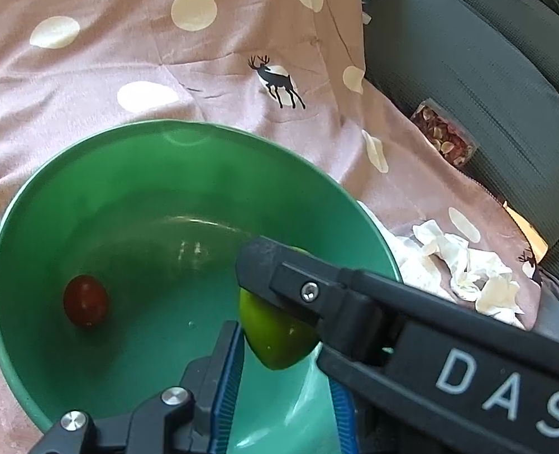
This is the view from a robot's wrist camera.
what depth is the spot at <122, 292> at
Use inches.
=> 7.4in
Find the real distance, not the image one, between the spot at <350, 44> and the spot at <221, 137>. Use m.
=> 0.443m
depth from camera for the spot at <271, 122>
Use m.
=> 0.386m
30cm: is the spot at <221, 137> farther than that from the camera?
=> no
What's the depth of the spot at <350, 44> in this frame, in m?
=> 0.530m
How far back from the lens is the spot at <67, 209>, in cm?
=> 16.6cm
